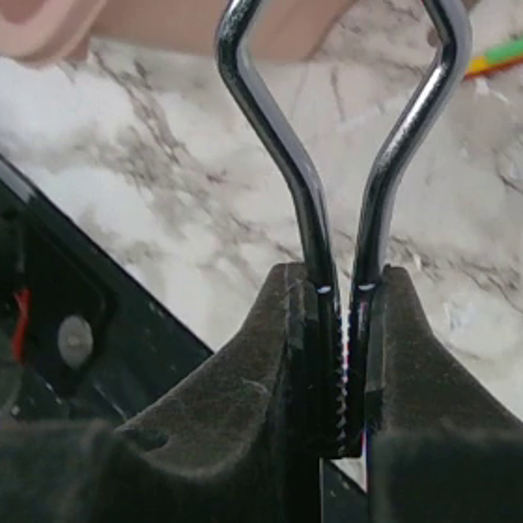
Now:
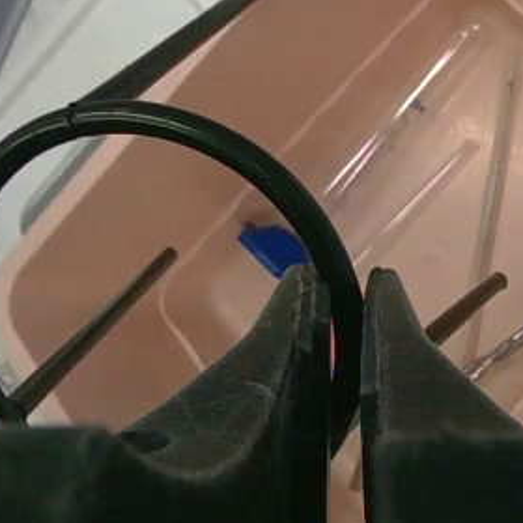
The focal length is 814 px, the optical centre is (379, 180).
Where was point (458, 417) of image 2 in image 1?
on the gripper
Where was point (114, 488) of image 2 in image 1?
on the gripper
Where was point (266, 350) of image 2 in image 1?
on the gripper
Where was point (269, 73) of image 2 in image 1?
out of view
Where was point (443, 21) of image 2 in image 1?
out of view
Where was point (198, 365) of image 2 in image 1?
out of view
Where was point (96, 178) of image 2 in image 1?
out of view
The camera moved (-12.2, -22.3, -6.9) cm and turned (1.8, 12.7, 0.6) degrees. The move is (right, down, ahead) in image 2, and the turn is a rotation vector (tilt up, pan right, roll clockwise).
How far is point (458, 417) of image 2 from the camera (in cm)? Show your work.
Same point in image 1: it moves with the camera, so can't triangulate
Depth by eye ≈ 7.9 cm
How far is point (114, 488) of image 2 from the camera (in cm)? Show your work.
Same point in image 1: it moves with the camera, so can't triangulate
Depth by eye ≈ 3.4 cm
